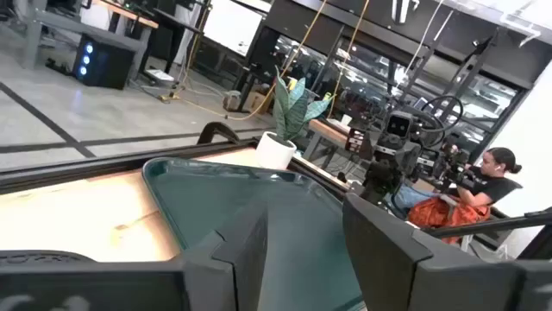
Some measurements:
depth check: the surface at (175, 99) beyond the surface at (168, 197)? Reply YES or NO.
YES
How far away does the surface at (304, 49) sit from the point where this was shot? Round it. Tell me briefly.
Roughly 4.7m.
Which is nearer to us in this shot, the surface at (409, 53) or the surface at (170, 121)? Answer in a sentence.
I'd say the surface at (170, 121).
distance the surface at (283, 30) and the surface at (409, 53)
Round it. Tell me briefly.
About 2.1m.
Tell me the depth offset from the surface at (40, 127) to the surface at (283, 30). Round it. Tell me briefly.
2.9m behind.
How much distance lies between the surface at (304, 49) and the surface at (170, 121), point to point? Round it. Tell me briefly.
Looks like 2.7m.
